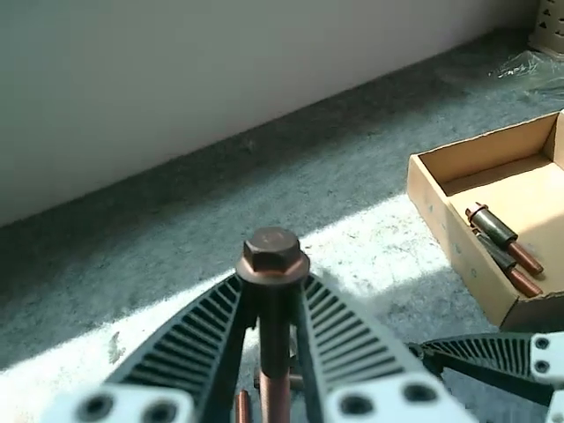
Between the surface at (227, 61) and the box wall at pixel (449, 219), the lens is nearest to the box wall at pixel (449, 219).
Between the surface at (391, 327) and the surface at (99, 404), the one more in the foreground is the surface at (99, 404).
The distance from the box wall at pixel (449, 219) to the surface at (158, 249) is 0.28 metres.
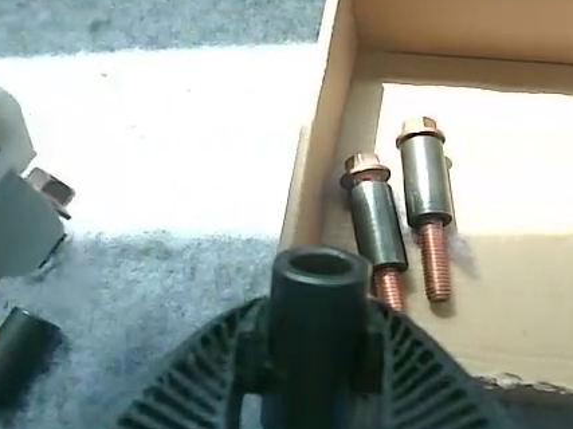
Between the loose sleeve at pixel (10, 355) and the black sleeve at pixel (310, 384), the lens is nearest to the black sleeve.
Between the cardboard box at pixel (330, 79) and the surface at (226, 87), the one more in the foreground is the cardboard box at pixel (330, 79).
The distance from the loose sleeve at pixel (10, 355) to the black sleeve at pixel (310, 384) is 0.16 metres.
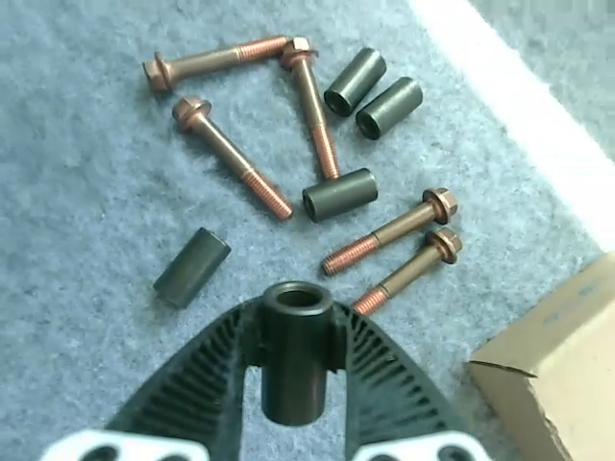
Between the surface at (178, 224) and the black sleeve at pixel (293, 371), the lens is nearest to the black sleeve at pixel (293, 371).
Between the surface at (105, 157) and the surface at (325, 337), the one more in the foreground is the surface at (325, 337).
The distance from the black sleeve at pixel (293, 371) to the surface at (465, 187) is 0.16 metres.
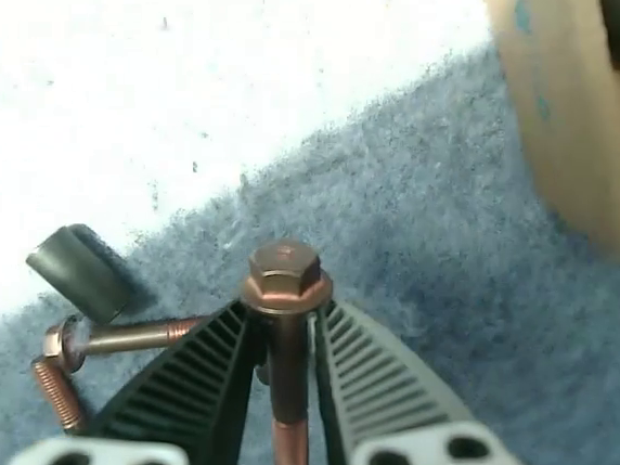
Between the box wall at pixel (569, 112) and the surface at (188, 439), the lens is nearest to the surface at (188, 439).
Between the copper bolt at pixel (287, 344) and the loose dark sleeve at pixel (80, 270), the one more in the foreground is the copper bolt.
The distance from the loose dark sleeve at pixel (80, 270) to the copper bolt at pixel (287, 344) is 0.09 metres.
